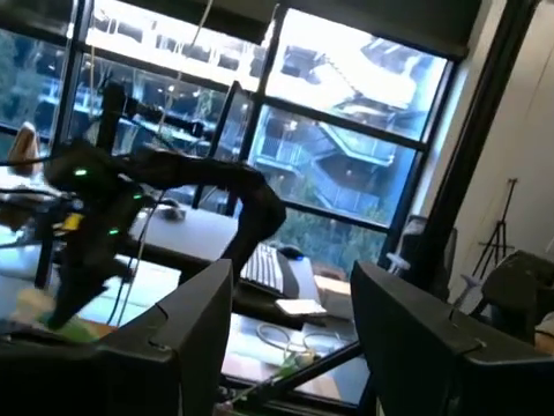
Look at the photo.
Prompt: distance camera pixel (88, 67)
Measure in metres.
Response: approximately 3.08 m

Prompt: Tell me if pixel (306, 157) is nearer to the camera than 2 m. (yes/no)
Response: no

Prompt: How far back from the lens is pixel (110, 24) (metres)?
Response: approximately 3.00 m

